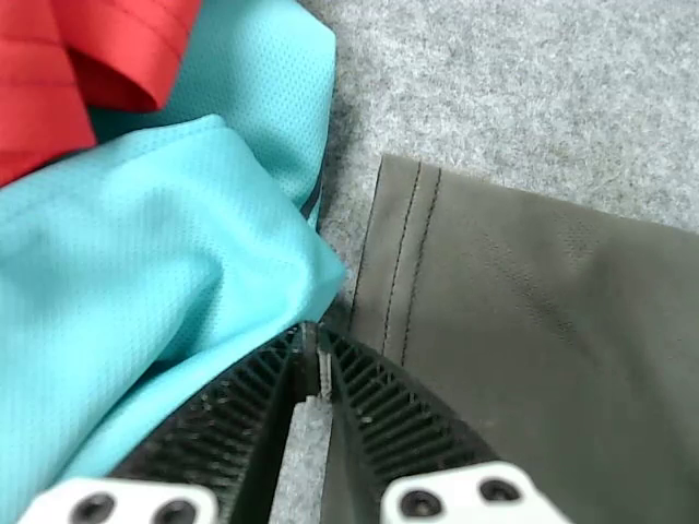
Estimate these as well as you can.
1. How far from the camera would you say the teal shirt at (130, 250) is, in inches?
4.7 inches
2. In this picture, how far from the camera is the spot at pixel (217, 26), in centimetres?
13.7 centimetres
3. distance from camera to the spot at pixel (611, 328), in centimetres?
15.6 centimetres
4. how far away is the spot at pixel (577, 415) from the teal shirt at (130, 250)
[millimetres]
136 millimetres
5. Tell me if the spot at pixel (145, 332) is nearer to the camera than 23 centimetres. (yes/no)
Yes
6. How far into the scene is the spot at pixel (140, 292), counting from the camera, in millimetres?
119 millimetres
